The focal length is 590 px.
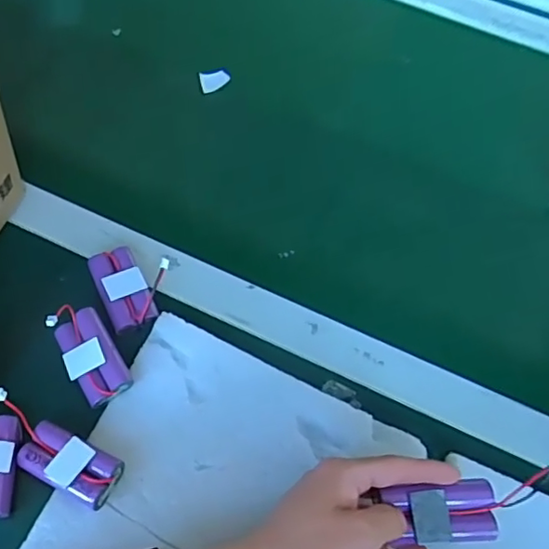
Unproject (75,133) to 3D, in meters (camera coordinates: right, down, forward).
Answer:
(-0.301, -0.207, 0.865)

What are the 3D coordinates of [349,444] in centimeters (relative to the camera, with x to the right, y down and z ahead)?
(4.8, 11.8, 41.0)

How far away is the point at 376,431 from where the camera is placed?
1.399 feet

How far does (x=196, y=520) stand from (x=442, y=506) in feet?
0.482

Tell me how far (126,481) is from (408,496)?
17.4 cm

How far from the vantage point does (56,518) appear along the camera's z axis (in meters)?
0.338

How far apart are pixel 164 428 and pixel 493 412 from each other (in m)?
0.243

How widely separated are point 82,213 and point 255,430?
0.234 m

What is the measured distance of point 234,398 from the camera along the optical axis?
0.409m

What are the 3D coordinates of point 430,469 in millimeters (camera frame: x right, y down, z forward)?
(88, 117, 362)

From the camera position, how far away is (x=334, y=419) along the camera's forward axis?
16.58 inches

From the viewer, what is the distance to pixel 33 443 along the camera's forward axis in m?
0.354

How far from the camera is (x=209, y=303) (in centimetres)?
46.4

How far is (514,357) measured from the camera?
1350mm

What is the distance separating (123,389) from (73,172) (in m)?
0.590

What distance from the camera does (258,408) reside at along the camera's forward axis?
0.412 meters

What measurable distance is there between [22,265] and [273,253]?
531mm

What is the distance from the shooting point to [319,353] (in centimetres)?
46.2
